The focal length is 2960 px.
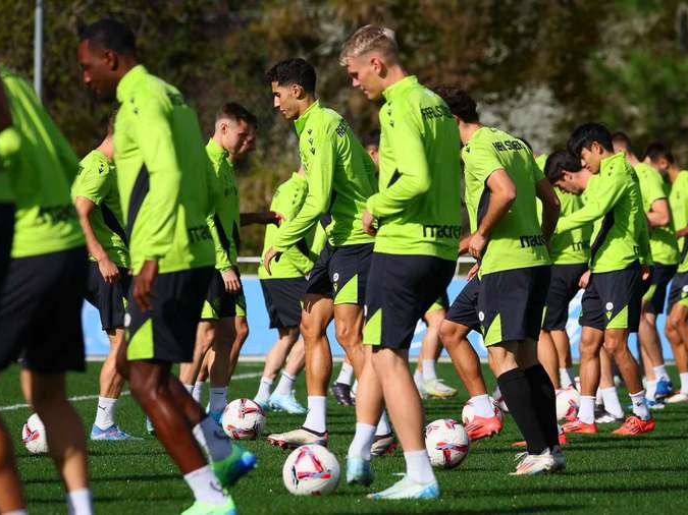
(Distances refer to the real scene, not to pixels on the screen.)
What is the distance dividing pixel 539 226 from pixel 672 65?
37422 millimetres

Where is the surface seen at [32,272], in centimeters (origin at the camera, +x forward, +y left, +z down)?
(1072, 113, 5)

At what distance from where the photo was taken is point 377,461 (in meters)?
18.2

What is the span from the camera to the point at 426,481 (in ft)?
46.8

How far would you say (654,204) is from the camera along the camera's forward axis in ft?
96.6

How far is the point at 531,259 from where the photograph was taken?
1714cm

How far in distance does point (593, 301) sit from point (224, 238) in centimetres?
421

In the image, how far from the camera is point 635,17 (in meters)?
61.0

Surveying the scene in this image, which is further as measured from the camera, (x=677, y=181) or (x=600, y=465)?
(x=677, y=181)

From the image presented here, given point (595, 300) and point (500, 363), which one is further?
point (595, 300)

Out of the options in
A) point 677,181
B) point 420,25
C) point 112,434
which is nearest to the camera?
point 112,434

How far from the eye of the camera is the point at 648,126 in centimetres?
5570

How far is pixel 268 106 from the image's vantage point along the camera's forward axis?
63.7 metres

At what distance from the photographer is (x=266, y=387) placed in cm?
2727

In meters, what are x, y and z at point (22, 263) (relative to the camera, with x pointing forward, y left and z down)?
(10.77, 1.17, 0.02)

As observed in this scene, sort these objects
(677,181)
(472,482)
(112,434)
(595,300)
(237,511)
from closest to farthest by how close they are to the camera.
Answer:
(237,511)
(472,482)
(112,434)
(595,300)
(677,181)

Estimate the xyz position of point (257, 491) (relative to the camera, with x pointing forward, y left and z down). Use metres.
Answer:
(15.31, 0.45, 1.21)

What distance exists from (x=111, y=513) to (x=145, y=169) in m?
1.97

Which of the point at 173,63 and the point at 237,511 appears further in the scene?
the point at 173,63

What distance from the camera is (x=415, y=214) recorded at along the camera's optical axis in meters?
14.6

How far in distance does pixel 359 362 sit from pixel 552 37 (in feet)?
144

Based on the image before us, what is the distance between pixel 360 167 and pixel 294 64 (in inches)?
36.9

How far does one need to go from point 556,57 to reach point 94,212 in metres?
42.4
